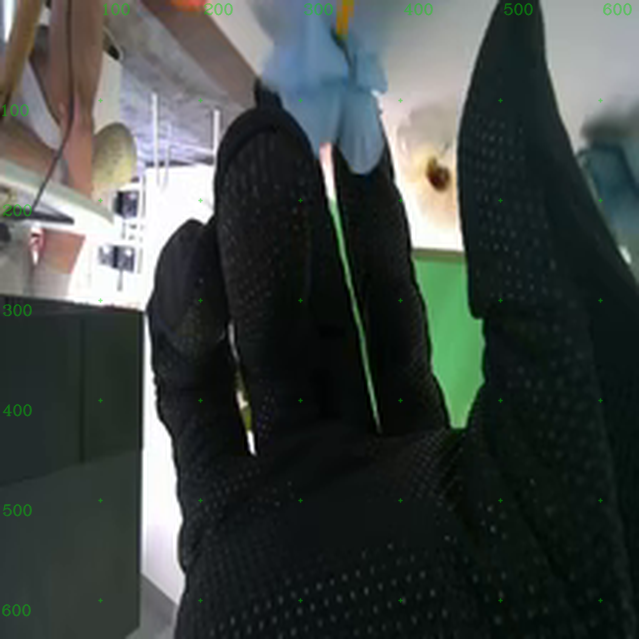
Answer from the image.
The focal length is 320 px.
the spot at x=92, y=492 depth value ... 556 mm
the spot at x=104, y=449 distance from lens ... 575 mm
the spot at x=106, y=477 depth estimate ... 577 mm
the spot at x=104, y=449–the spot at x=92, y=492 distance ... 43 mm
